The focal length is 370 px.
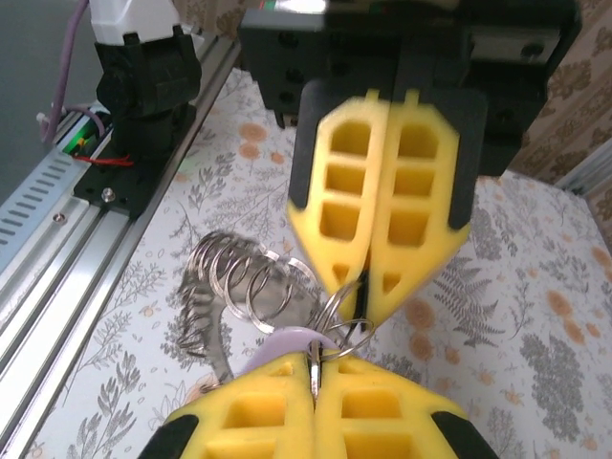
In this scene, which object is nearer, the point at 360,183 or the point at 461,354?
the point at 360,183

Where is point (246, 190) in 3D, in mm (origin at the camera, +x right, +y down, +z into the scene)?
(-78, -48, 466)

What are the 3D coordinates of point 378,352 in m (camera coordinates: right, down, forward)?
(0.073, 0.130, 0.392)

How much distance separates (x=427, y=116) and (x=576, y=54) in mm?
692

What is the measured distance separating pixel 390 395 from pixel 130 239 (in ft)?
1.213

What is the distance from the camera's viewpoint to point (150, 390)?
0.307m

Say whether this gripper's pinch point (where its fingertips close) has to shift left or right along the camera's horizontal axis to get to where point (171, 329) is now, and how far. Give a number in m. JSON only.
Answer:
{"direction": "left", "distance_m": 0.127}

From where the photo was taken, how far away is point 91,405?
0.945ft

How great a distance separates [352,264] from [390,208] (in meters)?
0.018

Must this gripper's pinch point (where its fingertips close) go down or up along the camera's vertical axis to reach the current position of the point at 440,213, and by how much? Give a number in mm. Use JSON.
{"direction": "up", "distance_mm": 40}

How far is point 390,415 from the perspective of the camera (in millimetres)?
71

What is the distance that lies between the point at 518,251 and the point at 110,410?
1.830ft

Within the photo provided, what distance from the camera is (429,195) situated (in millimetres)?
102

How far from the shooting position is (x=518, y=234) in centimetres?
58.7

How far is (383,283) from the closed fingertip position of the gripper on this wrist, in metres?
0.030

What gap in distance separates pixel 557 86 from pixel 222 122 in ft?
1.900

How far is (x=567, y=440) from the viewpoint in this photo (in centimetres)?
40.0

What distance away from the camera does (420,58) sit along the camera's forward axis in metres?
0.104

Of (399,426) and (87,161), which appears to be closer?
(399,426)

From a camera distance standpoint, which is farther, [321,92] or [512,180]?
[512,180]

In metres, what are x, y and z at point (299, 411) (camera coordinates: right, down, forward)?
(-0.002, 0.032, 0.065)

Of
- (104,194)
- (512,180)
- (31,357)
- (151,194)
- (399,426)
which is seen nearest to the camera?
(399,426)

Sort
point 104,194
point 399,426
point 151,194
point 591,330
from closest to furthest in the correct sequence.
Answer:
point 399,426
point 104,194
point 151,194
point 591,330

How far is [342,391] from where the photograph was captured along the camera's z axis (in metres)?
0.071

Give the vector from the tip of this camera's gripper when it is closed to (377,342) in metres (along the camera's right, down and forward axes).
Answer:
(0.072, 0.086, 0.306)

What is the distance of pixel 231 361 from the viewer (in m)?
0.341

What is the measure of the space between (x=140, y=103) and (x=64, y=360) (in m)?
0.233
